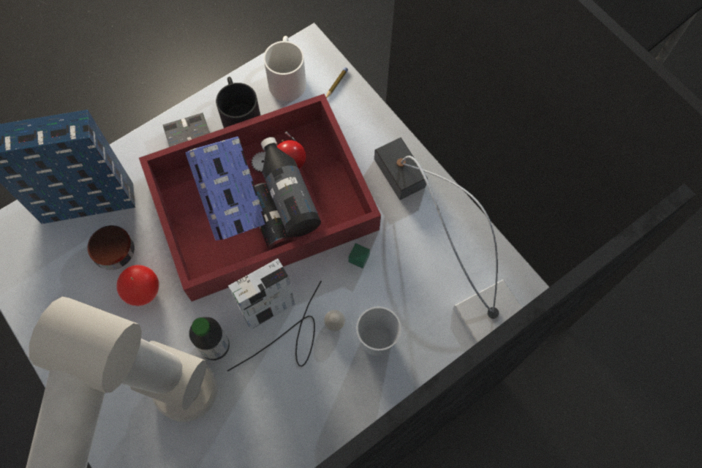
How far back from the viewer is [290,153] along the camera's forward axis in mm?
1457

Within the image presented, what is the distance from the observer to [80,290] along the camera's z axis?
1.417 metres

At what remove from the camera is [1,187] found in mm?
2299

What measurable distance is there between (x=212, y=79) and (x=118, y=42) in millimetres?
369

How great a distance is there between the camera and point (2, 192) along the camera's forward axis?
229.2 centimetres

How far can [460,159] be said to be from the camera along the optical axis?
2.046 metres

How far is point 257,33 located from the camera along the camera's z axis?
2.531 meters

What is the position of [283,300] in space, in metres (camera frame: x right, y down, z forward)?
(-0.126, 0.125, 1.348)

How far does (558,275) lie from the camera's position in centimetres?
195.0

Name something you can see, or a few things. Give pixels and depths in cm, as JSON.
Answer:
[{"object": "box", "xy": [226, 188], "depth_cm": 137.3}, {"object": "block", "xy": [359, 255], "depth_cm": 141.3}]

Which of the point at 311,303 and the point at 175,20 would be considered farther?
the point at 175,20

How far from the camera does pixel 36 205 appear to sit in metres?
1.394

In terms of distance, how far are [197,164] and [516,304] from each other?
0.660m

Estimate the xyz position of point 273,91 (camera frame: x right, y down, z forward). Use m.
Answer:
(-0.170, -0.310, 1.571)

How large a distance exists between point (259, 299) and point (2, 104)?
162.2 cm

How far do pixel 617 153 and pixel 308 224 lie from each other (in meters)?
0.625

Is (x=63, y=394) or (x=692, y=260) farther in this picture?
(x=692, y=260)

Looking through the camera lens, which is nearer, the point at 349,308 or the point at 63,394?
the point at 63,394
